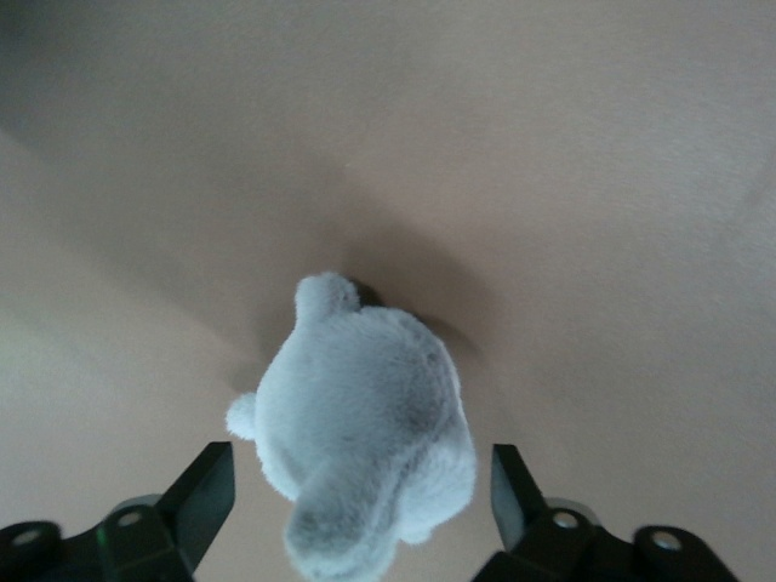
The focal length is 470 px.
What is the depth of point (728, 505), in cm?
19.6
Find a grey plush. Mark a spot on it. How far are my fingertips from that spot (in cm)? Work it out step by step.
Where the fingertips would meet: at (362, 473), depth ≈ 16.4 cm
Grey plush: at (364, 412), depth ≈ 14.2 cm
Forward = object depth − fingertip depth = 14.2 − 16.4 = -2.2 cm
Right of the fingertips ≈ 0.2 cm
Down from the fingertips ≈ -2.7 cm
Straight-line distance = √(forward² + right² + down²) = √((-2.2)² + 0.2² + (-2.7)²) = 3.5 cm
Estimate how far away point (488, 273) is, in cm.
18.0
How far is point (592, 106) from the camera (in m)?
0.151
